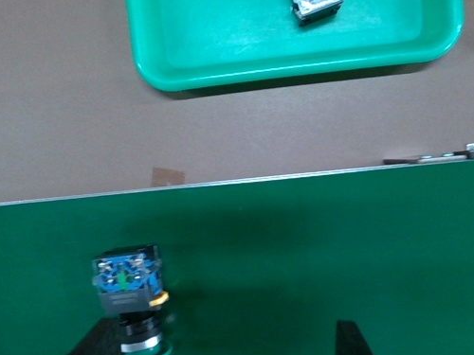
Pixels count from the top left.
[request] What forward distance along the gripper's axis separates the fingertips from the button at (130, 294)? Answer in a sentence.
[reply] Only counting the approach direction, the button at (130, 294) is forward of the fingertip plane by 65mm.
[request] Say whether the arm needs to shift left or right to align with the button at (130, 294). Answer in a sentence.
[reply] Measured against the claw, the button at (130, 294) lies left.
